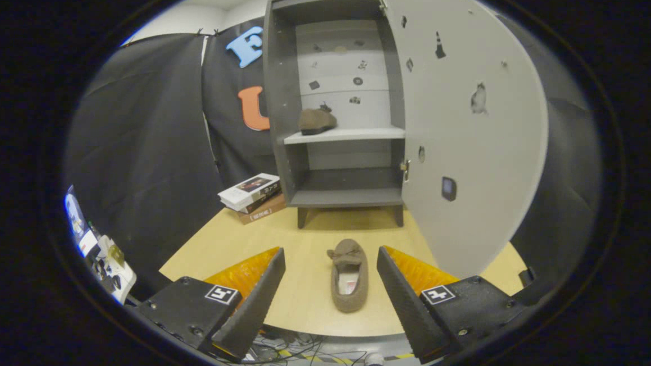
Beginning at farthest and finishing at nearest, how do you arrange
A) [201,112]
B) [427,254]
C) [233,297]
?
1. [201,112]
2. [427,254]
3. [233,297]

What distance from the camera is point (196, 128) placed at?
36.82 inches

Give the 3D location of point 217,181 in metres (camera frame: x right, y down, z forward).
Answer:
(-0.767, -0.018, 1.153)

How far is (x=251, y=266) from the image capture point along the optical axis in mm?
106

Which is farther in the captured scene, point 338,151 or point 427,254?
point 338,151

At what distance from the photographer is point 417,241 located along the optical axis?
0.48 metres

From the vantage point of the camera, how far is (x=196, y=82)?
83.1 cm

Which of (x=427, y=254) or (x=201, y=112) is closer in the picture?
(x=427, y=254)

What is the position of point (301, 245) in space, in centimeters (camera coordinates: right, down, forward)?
(-7.6, 22.5, 54.3)

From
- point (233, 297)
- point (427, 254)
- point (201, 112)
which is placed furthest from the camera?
point (201, 112)

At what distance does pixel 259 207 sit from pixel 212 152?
0.77m

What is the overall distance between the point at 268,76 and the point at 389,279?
1.848 feet

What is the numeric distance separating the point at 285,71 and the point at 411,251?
758 mm

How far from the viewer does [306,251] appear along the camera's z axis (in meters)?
0.51

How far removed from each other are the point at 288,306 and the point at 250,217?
45.5cm

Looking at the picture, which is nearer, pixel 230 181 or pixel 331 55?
pixel 331 55

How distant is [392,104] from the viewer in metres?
0.58

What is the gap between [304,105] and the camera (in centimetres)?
66.5

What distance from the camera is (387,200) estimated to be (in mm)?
546

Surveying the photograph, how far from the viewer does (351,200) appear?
576 millimetres

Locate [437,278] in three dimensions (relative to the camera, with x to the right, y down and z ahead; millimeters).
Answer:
(66, 65, 80)

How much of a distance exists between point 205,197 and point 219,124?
0.58m

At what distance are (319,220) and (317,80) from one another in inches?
24.39
